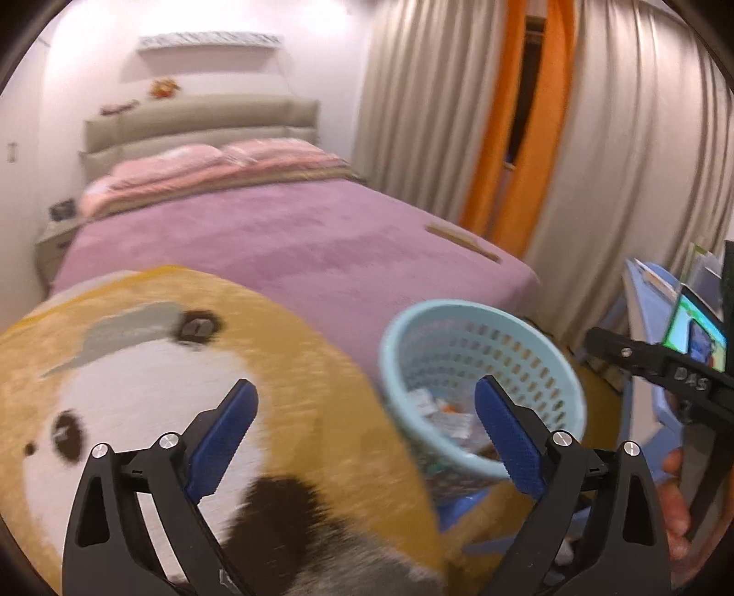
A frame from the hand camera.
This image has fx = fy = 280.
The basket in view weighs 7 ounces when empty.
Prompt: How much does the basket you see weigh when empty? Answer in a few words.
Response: 7 ounces

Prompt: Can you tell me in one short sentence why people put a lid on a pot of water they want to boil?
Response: A lid keeps the heat in so the water boils faster.

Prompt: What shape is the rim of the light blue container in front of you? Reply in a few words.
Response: Round, like a circle

Prompt: Which is nearer to us in this shot, the yellow panda blanket seen at (138,367) or the point at (504,92)?
Response: the yellow panda blanket seen at (138,367)

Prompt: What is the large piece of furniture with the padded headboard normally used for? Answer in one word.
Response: Sleeping

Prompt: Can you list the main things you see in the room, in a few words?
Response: Bed, pillows, curtains, basket, patterned blanket

